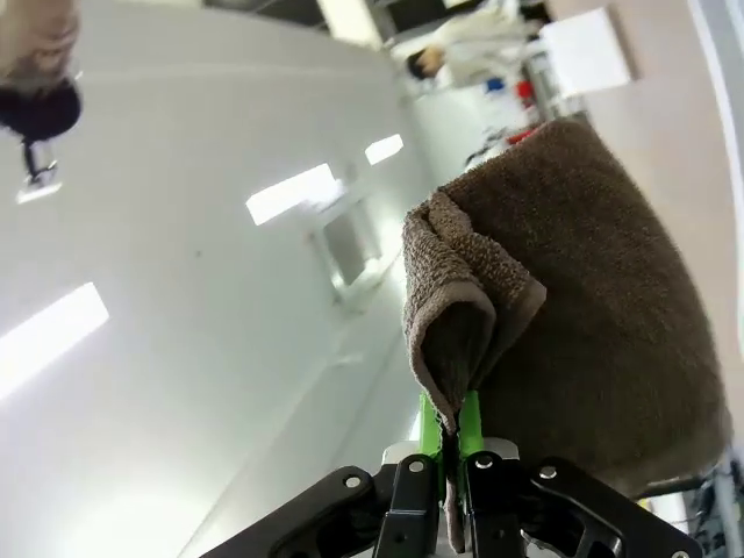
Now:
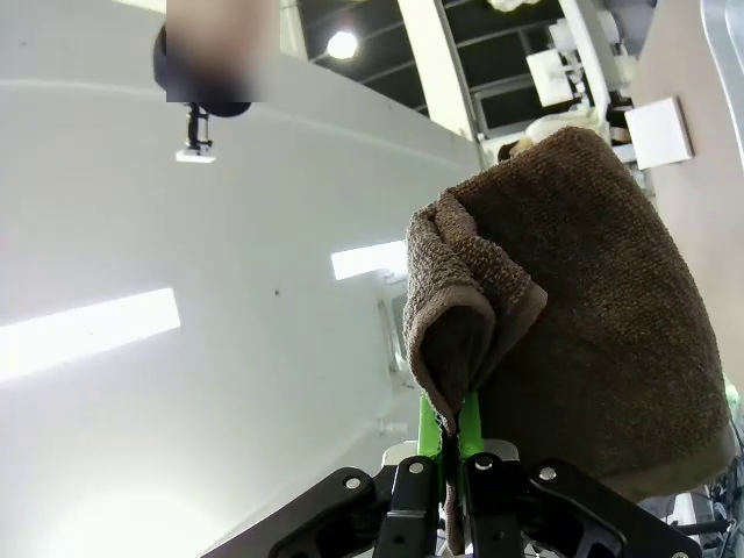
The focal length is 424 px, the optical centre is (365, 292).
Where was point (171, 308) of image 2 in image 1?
[97, 302]
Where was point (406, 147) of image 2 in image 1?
[311, 68]
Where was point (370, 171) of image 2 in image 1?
[275, 102]
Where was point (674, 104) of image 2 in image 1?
[606, 15]
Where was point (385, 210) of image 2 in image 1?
[298, 140]
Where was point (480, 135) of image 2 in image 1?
[387, 43]
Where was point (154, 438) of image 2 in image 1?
[112, 443]
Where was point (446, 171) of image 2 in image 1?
[356, 86]
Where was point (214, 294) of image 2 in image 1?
[134, 277]
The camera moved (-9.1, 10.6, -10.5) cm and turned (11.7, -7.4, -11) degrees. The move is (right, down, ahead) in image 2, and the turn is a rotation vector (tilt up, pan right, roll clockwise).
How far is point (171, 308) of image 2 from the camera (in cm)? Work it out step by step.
Same point in image 1: (97, 302)
Lens distortion: too large to triangulate
Estimated depth ≈ 167.4 cm
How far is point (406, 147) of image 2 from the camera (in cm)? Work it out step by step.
Same point in image 1: (311, 68)
Lens distortion: too large to triangulate
Estimated depth ≈ 394.9 cm
